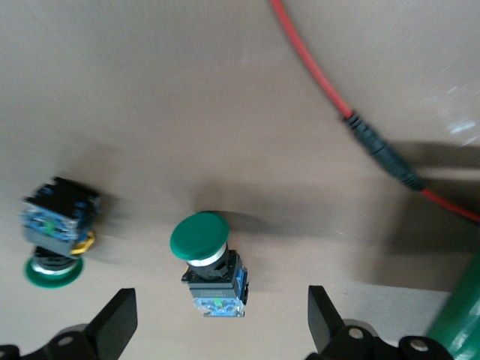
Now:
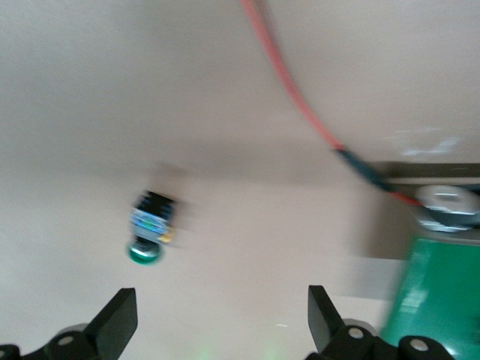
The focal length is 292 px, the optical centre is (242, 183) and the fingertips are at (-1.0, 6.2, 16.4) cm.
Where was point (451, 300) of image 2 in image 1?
out of view
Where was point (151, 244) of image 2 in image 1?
[63, 259]
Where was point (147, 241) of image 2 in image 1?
[54, 254]
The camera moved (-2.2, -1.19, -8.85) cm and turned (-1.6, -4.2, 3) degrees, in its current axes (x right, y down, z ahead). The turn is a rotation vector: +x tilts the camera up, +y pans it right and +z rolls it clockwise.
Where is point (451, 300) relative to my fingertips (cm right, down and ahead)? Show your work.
In image 1: out of view, so can't triangulate
Depth ≈ 21.7 cm
Right of the camera ≈ 15.8 cm
Down from the camera ≈ 8.8 cm
From the fingertips = (right, down, depth) − fingertips = (15.8, 8.8, 21.7) − (-1.0, 6.2, 16.4) = (16.8, 2.6, 5.3) cm
Between the fingers? no
